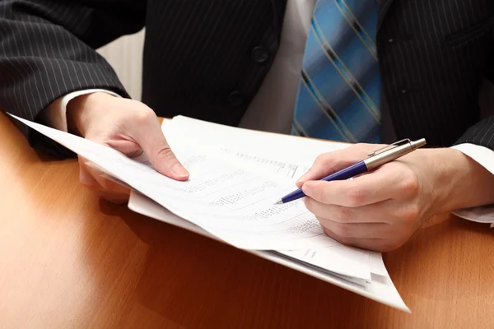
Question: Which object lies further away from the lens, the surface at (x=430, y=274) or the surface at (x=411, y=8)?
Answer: The surface at (x=411, y=8) is further away.

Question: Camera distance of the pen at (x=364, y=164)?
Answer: Estimated at 61.8 cm.

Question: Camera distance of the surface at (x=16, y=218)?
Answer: I'd say 66.4 cm.

